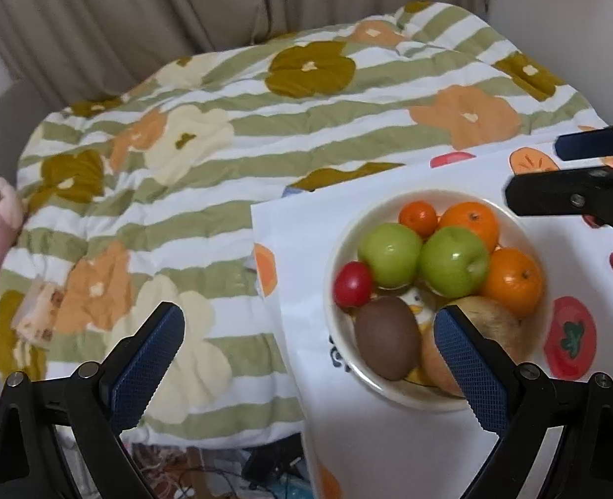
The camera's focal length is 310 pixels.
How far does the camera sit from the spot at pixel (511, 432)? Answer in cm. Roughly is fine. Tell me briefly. In camera coordinates, the spot at pixel (511, 432) has a depth of 5 centimetres.
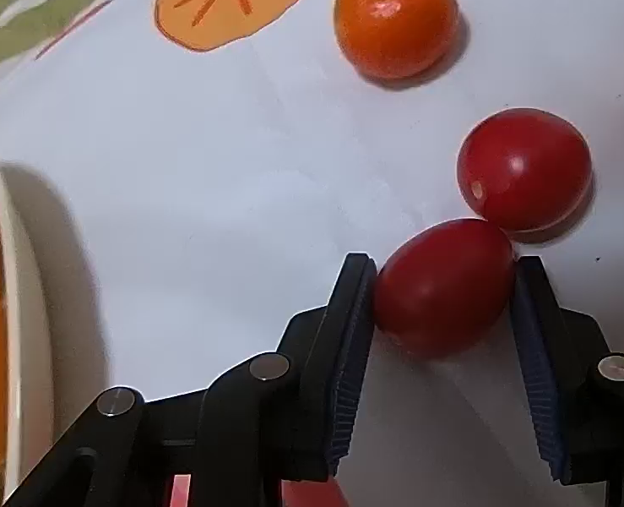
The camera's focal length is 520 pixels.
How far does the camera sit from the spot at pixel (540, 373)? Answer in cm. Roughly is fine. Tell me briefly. In camera coordinates, the spot at pixel (540, 373) has a depth of 8 centimetres.
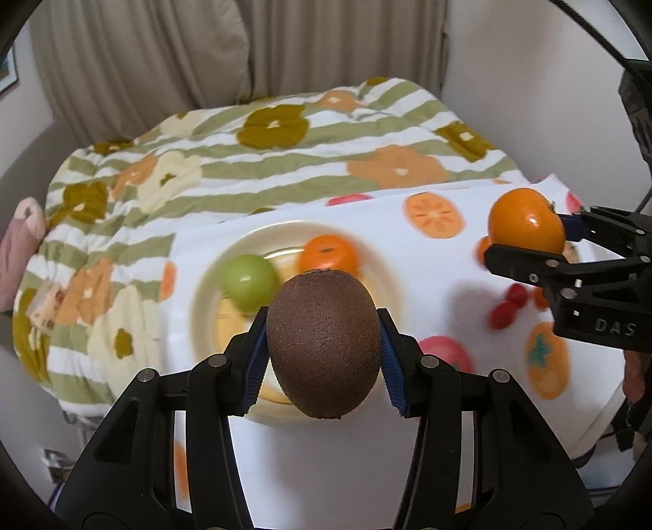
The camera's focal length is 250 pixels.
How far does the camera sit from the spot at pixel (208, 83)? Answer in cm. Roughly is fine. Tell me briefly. In camera coordinates, the spot at pixel (208, 83) has a depth of 84 centimetres.
